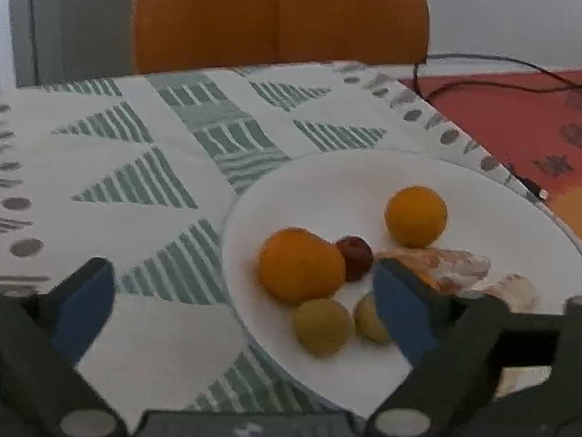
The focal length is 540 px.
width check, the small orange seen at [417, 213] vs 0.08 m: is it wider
No.

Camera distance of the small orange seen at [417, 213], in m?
Approximately 0.298 m.

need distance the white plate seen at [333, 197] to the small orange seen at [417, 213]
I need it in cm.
Approximately 5.2 cm.

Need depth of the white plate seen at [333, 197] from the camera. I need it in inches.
Approximately 12.5 in.

